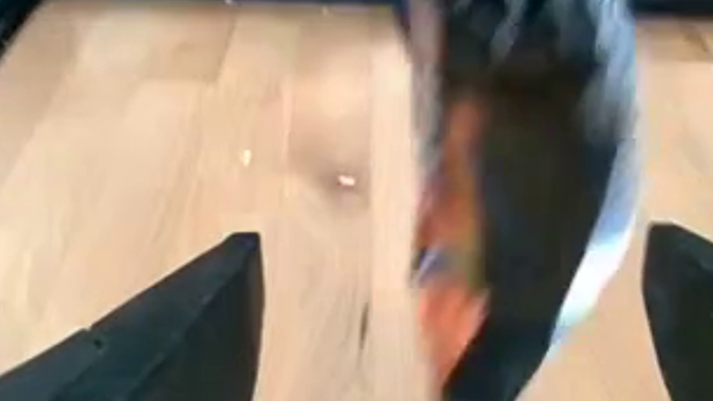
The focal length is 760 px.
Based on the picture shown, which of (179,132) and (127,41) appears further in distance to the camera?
(127,41)

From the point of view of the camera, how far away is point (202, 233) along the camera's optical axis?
14.48 inches

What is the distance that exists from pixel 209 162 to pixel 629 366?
227mm

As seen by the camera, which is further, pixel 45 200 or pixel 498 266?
pixel 45 200

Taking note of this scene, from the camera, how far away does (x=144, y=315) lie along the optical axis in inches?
3.15

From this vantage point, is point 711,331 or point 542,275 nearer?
point 711,331

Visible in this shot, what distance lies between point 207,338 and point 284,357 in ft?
0.795

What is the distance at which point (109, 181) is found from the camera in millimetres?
393

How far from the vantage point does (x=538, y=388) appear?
1.019 ft

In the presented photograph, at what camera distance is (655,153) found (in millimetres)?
424

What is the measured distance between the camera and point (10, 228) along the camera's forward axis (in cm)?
36.7

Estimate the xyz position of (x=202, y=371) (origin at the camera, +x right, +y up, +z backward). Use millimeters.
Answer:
(-16, -17, -80)

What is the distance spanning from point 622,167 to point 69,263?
0.904ft

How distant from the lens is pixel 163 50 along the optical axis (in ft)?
1.598

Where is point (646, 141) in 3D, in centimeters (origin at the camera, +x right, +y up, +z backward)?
(16.6, 3.4, -43.3)

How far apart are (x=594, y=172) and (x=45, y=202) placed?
307mm

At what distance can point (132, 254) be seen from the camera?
35.6 cm
